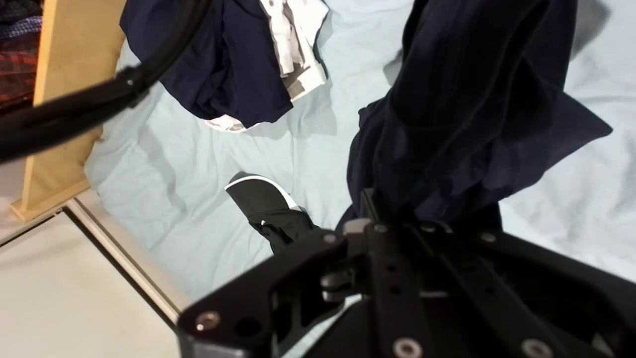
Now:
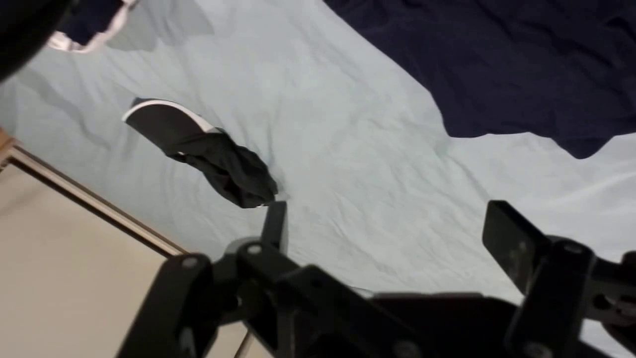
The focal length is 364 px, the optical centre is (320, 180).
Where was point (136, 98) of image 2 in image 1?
[241, 172]
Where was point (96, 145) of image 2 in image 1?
[173, 206]
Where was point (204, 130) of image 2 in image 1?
[289, 207]
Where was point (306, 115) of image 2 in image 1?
hidden
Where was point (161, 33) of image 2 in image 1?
[292, 128]
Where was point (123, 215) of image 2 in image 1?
[148, 279]
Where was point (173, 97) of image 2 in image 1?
[274, 176]
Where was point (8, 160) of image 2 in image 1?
[62, 208]
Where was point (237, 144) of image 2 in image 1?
[313, 223]
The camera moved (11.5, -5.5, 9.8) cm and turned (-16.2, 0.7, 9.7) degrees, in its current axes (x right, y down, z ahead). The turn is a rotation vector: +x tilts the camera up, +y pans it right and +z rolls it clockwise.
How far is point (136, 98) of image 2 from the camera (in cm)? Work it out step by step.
Match in image 1: (241, 172)
Lens distortion: small
Without the rotation = (241, 172) rotated by (16.2, -0.7, -9.7) degrees = (224, 81)
Disparity in x = 224 - 136 = 88 px
Pixels from centre = 224 - 320 = -96 px
Depth = (focal length * move right - pixels from centre * move ahead) / disparity = (364 * 11.5 - (-96) * 9.8) / 88 = (4186 - (-940.8)) / 88 = 5126.8 / 88 = 58.3 cm
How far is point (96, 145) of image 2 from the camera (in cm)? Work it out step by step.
Match in image 1: (173, 206)
Lens distortion: small
Without the rotation = (173, 206) rotated by (16.2, -0.7, -9.7) degrees = (164, 128)
Disparity in x = 164 - 96 = 68 px
Pixels from centre = 164 - 320 = -156 px
Depth = (focal length * move right - pixels from centre * move ahead) / disparity = (364 * 11.5 - (-156) * 9.8) / 68 = (4186 - (-1528.8)) / 68 = 5714.8 / 68 = 84.0 cm
